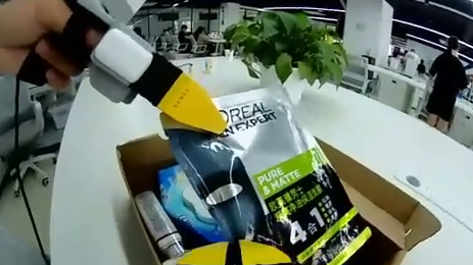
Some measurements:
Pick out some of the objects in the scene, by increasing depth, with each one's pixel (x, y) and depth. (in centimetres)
1. white bottle: [169, 241], 19.9 cm
2. blue plastic package: [180, 201], 25.3 cm
3. green potted plant: [289, 45], 51.6 cm
4. white office chair: [58, 112], 172.9 cm
5. white office chair: [356, 76], 271.2 cm

